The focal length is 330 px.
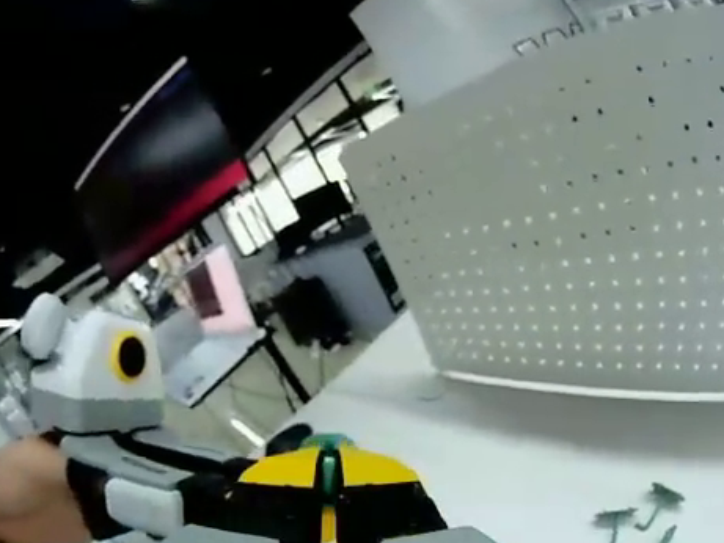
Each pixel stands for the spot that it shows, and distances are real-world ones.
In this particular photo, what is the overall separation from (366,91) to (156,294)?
3.81 meters

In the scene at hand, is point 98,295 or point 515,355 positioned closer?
point 515,355

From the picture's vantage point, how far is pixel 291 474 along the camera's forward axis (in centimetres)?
7.8

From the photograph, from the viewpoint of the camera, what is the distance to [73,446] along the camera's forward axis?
86 mm

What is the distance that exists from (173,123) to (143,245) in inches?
12.78

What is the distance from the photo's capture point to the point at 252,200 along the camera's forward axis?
5.42 m

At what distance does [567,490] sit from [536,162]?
313mm

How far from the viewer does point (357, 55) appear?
10.676 ft

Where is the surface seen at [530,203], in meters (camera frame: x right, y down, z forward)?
(0.161, -0.066, 0.285)

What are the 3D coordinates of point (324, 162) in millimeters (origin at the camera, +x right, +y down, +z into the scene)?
(-509, -1552, 4528)

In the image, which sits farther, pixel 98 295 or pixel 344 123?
pixel 98 295

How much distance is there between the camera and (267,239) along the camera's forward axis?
5340mm

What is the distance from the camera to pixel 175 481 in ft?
0.30

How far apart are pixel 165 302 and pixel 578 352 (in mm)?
4637

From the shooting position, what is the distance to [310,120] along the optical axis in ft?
14.07

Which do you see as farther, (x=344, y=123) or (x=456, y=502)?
(x=344, y=123)

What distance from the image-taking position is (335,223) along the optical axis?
10.220ft
